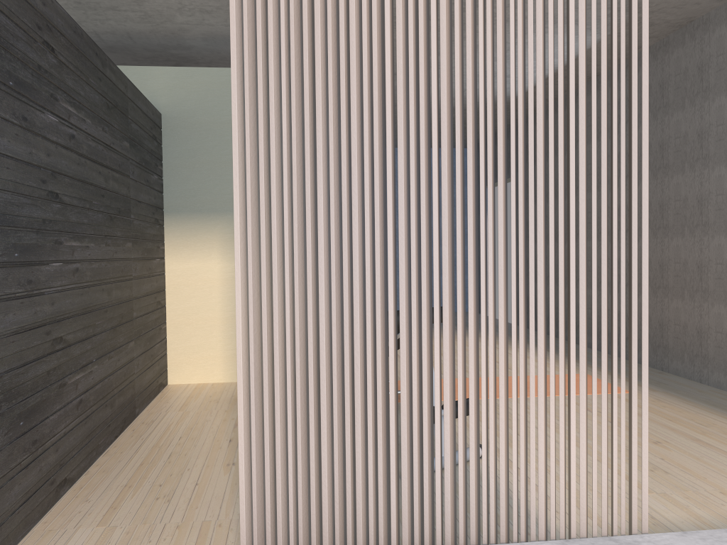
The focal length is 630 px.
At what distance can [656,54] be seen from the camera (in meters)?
5.30

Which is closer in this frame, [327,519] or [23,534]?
[327,519]

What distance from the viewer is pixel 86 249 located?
10.1 feet

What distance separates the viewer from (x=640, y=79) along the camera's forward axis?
219 inches

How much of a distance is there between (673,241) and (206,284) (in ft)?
12.4

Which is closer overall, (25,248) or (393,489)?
(393,489)

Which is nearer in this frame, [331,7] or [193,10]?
[331,7]

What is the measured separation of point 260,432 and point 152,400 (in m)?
3.13

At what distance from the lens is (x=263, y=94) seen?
1574 millimetres

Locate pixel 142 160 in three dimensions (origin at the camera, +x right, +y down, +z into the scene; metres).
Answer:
(-1.50, -0.76, 4.28)

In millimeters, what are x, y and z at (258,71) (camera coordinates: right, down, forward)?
(-261, -502, 1569)

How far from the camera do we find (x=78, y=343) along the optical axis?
2.94 meters

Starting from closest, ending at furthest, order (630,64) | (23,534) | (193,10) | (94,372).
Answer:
(630,64) → (23,534) → (94,372) → (193,10)

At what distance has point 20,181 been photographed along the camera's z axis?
7.67ft

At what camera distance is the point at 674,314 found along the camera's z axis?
512cm

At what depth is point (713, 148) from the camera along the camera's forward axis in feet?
15.1

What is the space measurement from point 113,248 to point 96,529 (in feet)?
5.44

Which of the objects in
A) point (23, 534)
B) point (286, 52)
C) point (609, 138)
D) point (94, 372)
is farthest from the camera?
point (609, 138)

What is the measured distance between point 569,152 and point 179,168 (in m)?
3.90

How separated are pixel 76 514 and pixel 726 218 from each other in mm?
4429

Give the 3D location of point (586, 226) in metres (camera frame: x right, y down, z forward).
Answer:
(0.60, -0.12, 1.70)

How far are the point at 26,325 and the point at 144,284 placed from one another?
1929mm

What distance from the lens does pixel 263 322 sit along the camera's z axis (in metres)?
1.59
